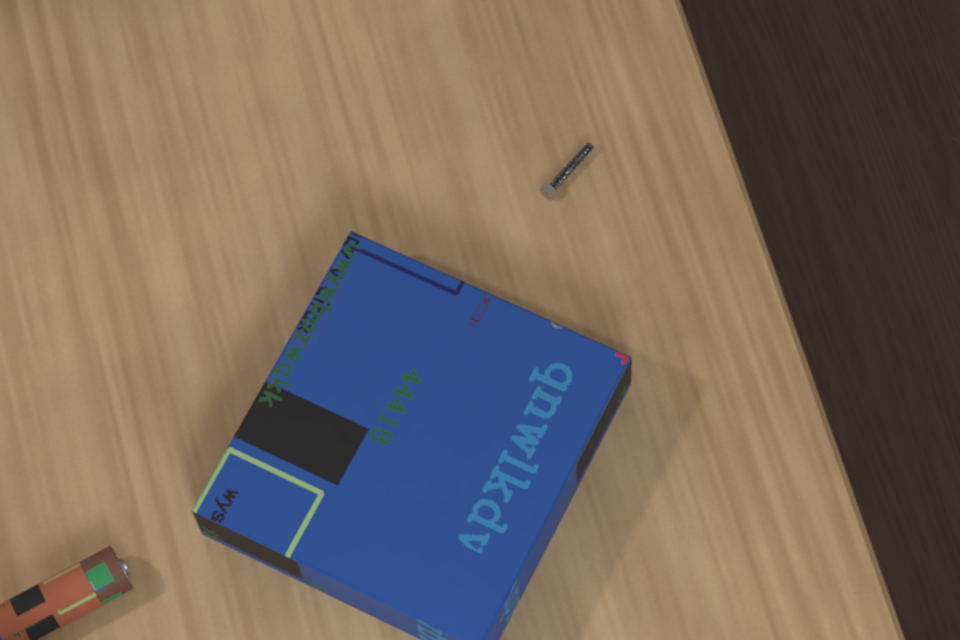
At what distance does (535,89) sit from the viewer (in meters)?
0.831

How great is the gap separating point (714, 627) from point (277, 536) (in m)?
0.128

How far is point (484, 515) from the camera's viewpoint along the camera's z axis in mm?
753

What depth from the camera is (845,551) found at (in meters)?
0.769

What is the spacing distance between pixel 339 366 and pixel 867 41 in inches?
34.58

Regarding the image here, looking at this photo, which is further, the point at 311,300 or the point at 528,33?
the point at 528,33

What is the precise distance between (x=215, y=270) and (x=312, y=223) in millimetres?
33

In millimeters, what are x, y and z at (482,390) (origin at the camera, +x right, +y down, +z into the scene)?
(1, 20, 768)

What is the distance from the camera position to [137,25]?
846mm

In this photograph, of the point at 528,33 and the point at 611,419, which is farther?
the point at 528,33

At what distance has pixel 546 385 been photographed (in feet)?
2.518

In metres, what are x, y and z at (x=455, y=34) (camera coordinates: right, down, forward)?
(-0.008, -0.090, 0.840)

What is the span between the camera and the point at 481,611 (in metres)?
0.743

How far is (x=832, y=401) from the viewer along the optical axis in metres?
1.501

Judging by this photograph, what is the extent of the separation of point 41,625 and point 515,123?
0.213m

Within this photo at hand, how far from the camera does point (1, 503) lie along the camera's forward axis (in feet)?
2.579
